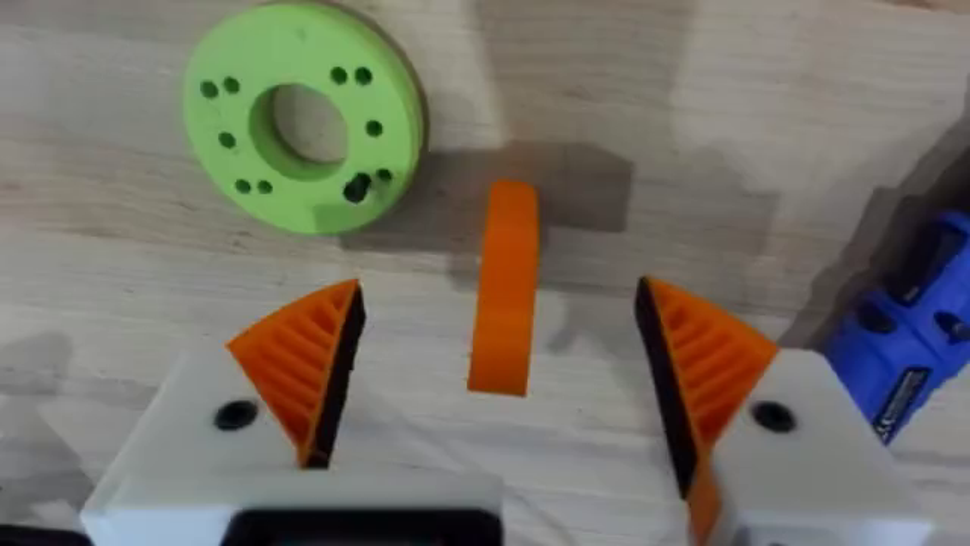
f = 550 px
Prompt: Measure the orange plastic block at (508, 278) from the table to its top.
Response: around 8.7 cm

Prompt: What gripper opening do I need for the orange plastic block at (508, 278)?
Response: around 1.8 cm

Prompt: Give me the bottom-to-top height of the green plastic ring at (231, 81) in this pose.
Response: around 2.9 cm

